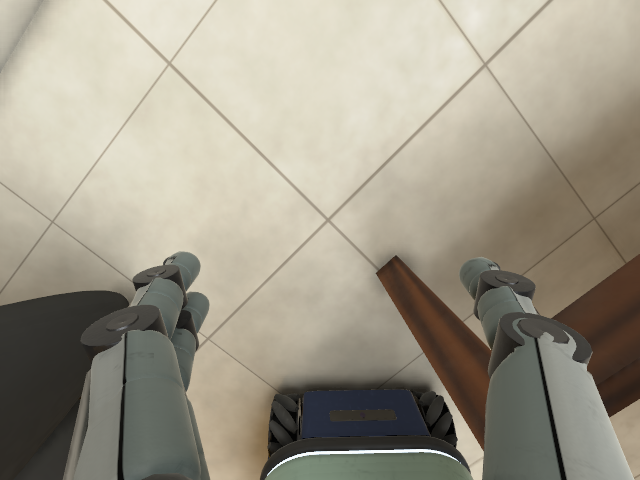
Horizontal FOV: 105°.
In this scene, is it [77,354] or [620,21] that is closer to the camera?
[77,354]

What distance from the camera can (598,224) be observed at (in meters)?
0.524

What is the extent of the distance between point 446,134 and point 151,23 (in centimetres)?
55.9

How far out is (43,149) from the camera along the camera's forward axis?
0.468 m

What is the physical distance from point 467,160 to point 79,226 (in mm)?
800

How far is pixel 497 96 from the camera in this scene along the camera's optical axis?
0.457 meters

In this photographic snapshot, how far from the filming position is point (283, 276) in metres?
0.543

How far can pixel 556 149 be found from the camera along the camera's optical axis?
483 millimetres

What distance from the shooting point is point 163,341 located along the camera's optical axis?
6.4 cm

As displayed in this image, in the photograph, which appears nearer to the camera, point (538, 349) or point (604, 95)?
point (538, 349)

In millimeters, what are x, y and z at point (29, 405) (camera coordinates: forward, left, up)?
(310, 367, -209)

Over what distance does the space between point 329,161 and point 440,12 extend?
0.309 m

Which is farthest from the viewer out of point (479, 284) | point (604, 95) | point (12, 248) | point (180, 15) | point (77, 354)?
point (12, 248)

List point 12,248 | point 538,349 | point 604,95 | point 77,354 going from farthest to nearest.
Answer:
point 12,248
point 604,95
point 77,354
point 538,349

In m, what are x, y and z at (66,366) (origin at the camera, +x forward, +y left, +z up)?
(0.353, 0.365, -0.182)

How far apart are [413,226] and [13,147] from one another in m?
0.795

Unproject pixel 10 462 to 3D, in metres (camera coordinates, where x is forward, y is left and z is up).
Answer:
(0.324, 0.409, -0.294)

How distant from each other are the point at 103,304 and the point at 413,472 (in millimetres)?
602

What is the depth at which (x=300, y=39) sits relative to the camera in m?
0.429

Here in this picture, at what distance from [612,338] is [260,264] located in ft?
1.631

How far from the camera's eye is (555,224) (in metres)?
0.523

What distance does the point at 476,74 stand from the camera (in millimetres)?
447

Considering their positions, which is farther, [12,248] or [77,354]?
[12,248]
